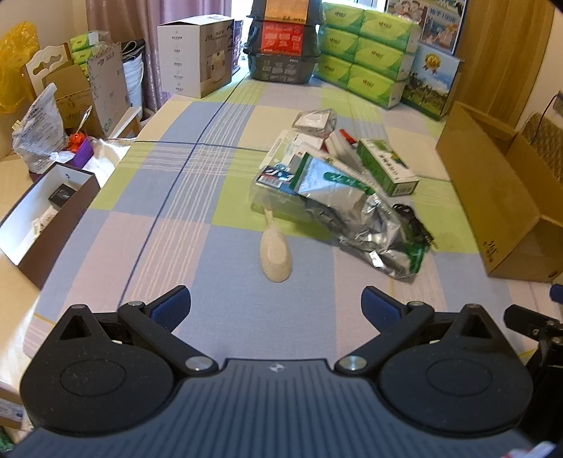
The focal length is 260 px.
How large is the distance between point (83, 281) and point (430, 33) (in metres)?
0.90

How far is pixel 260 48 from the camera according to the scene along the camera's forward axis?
0.55 meters

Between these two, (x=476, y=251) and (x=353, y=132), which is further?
(x=353, y=132)

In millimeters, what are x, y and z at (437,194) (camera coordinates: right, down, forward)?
(283, -53, 399)

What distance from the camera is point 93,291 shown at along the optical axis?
23.4cm

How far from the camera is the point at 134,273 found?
0.26m

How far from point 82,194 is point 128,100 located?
89.7 centimetres

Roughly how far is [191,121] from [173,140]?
0.227ft

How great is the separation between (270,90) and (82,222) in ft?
1.68

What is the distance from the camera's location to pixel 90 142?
869 mm

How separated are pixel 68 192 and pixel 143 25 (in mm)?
1170

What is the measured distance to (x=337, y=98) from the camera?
60.0 cm

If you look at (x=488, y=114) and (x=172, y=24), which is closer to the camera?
(x=172, y=24)

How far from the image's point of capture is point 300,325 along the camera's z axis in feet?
0.79

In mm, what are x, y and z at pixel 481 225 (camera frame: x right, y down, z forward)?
(320, 2, 322)

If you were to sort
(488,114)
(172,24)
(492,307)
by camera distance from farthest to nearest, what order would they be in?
(488,114), (172,24), (492,307)

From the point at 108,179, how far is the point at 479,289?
0.57 m

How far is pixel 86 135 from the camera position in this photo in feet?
2.60

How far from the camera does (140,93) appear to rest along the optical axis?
50.97 inches

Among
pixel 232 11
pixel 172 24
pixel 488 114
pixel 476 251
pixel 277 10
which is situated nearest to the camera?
pixel 476 251

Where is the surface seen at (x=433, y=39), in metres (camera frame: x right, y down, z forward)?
(0.428, -0.505, 0.489)

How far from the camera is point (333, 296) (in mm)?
264

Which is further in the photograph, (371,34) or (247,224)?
(371,34)
